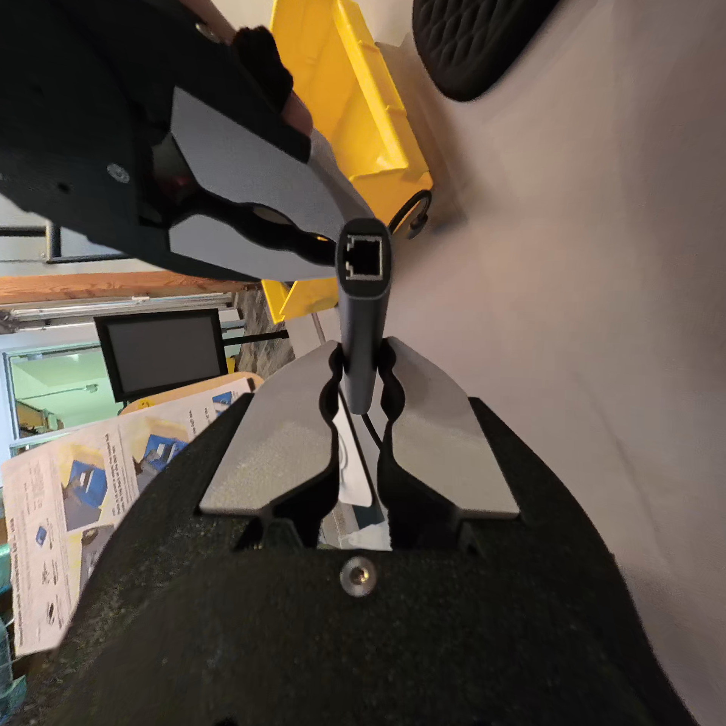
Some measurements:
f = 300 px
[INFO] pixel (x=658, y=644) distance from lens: 21.1 centimeters
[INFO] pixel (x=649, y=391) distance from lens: 19.1 centimeters
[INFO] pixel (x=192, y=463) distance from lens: 7.2 centimeters
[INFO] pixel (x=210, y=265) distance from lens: 14.2 centimeters
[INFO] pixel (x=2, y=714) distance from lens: 256.0 centimeters
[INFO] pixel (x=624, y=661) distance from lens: 4.4 centimeters
